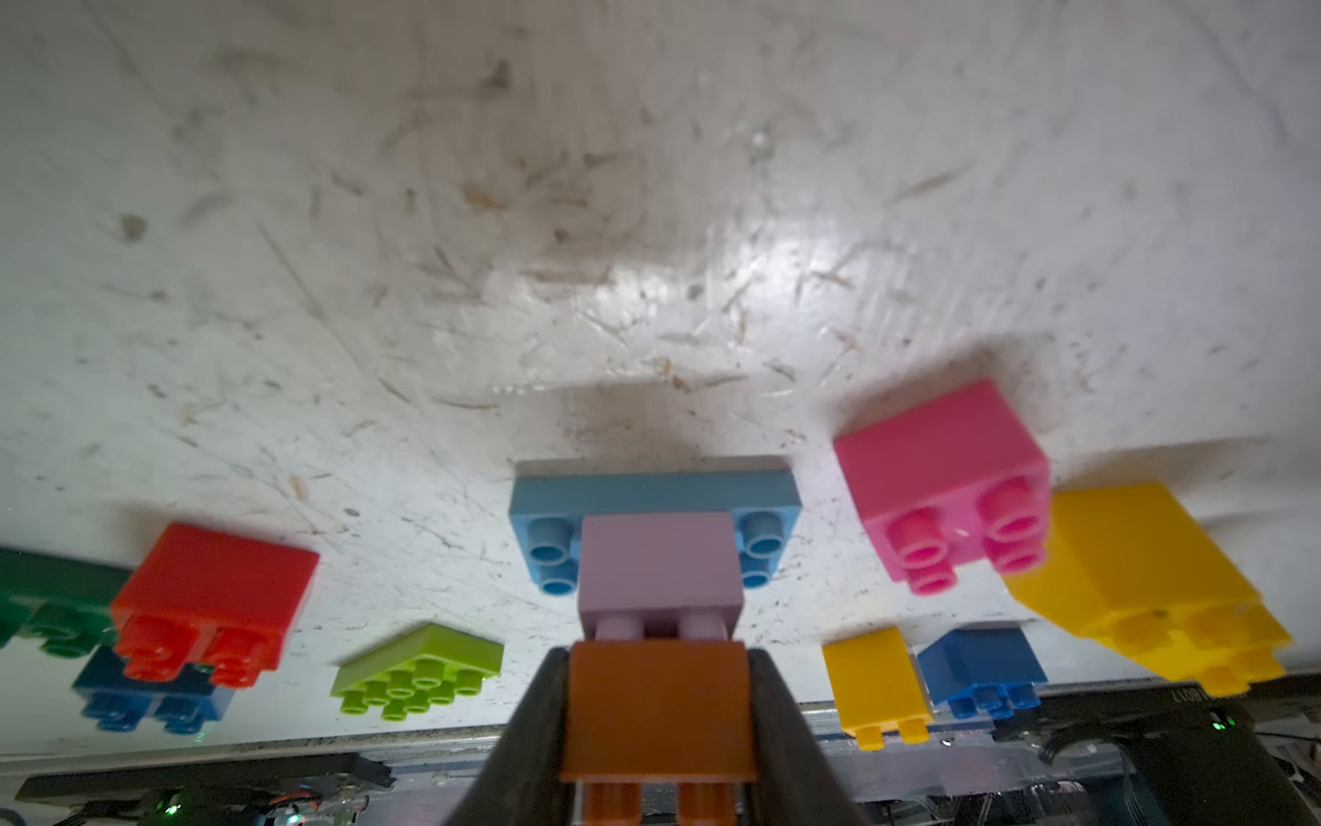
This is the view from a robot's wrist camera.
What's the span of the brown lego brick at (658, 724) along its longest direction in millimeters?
29 mm.
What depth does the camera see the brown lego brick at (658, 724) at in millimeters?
71 mm.
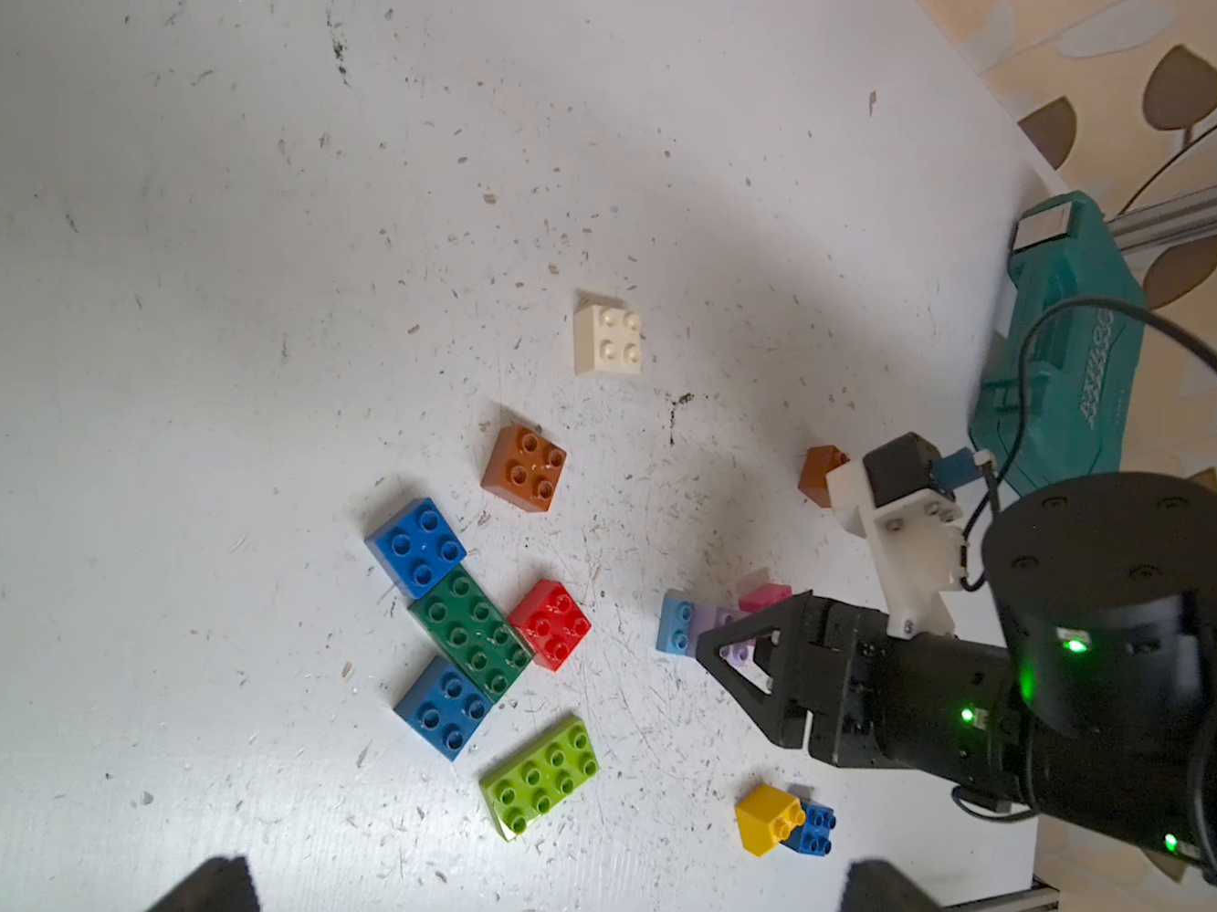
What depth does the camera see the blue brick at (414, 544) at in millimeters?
270 mm.
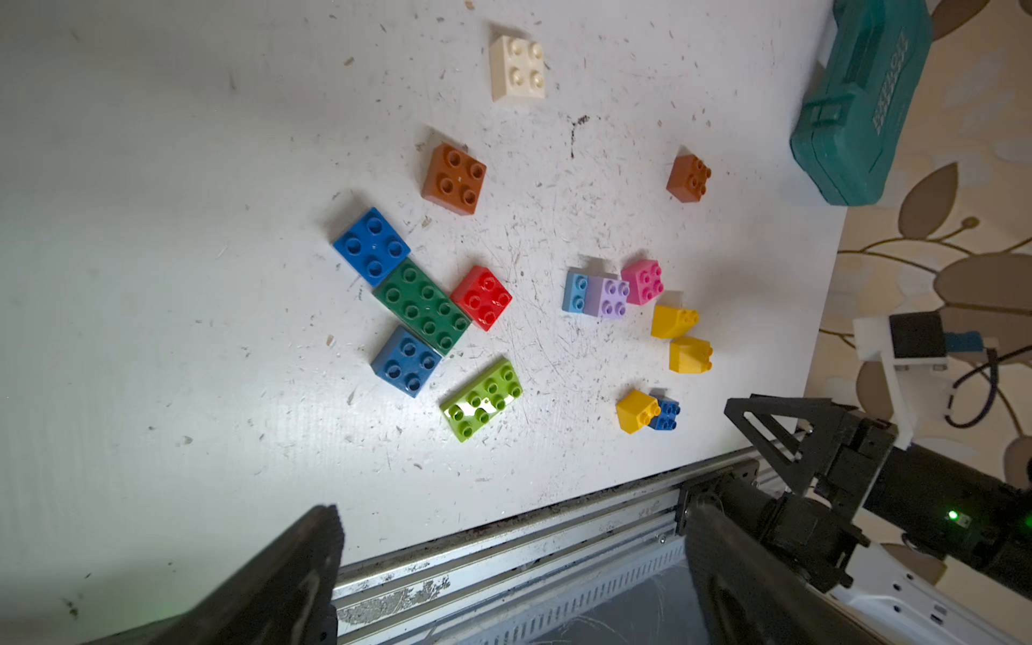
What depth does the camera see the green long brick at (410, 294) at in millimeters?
234 mm.
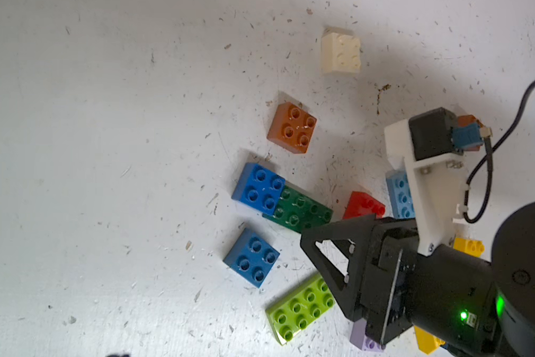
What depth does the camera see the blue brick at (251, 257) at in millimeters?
289 mm.
